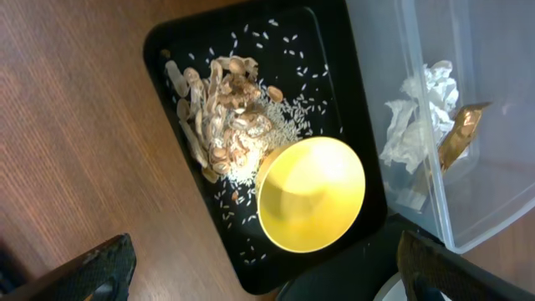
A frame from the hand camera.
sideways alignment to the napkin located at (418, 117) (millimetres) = right by 132
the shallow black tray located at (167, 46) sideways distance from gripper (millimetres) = left by 90
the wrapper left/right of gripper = right
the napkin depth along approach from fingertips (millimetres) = 156
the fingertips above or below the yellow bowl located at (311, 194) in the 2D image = below
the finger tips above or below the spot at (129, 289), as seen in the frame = above
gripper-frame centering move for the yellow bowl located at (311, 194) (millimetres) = right by 49 and down by 109
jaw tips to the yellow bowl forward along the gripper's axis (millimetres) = 188
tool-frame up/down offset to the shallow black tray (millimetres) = up by 50
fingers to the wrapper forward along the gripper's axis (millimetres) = 237
